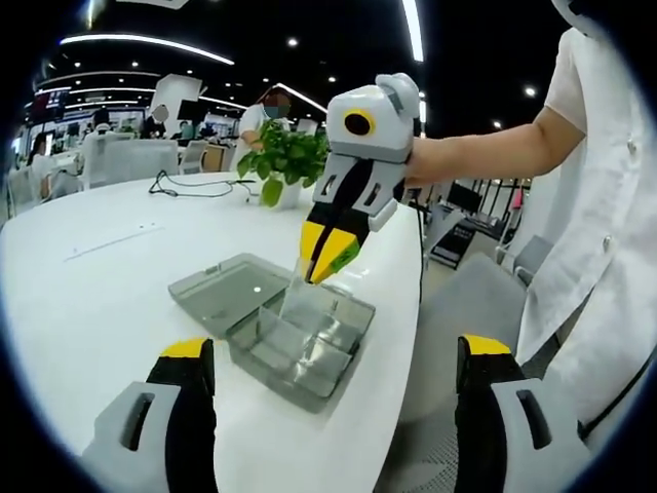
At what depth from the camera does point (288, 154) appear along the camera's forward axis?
64.3cm

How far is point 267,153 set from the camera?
64.5 centimetres

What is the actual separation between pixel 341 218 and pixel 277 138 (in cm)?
62.2

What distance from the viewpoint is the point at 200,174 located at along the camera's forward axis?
0.994 meters

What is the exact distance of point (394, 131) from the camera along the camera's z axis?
0.158 meters

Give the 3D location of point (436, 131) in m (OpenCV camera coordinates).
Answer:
(2.522, -2.762, 4.303)

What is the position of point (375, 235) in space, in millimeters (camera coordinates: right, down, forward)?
(147, -34, 746)

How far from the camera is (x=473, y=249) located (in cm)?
257.2

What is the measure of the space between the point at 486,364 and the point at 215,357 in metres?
0.246

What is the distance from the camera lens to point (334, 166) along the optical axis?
20.7 cm

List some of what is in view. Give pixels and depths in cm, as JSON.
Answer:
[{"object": "box", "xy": [252, 354], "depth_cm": 17.0}]

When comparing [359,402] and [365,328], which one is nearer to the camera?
[359,402]

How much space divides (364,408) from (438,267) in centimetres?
290.3

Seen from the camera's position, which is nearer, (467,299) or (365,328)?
(365,328)

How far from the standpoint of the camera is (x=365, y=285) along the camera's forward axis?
16.94 inches

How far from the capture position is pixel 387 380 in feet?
0.741

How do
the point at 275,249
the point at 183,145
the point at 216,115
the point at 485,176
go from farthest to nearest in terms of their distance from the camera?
the point at 216,115 → the point at 183,145 → the point at 275,249 → the point at 485,176

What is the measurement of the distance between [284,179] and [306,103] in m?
5.399
